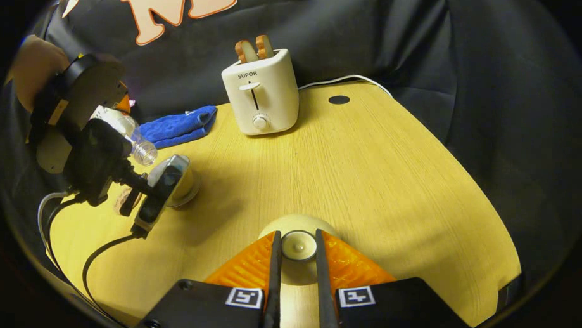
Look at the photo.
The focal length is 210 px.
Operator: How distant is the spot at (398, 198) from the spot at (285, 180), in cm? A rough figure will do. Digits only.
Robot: 17
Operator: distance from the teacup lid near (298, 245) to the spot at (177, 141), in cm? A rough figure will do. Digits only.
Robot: 49
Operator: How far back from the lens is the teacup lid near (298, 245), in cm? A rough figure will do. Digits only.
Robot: 14
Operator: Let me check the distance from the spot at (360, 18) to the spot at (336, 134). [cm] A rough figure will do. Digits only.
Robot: 40
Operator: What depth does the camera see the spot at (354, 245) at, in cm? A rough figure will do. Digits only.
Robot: 21
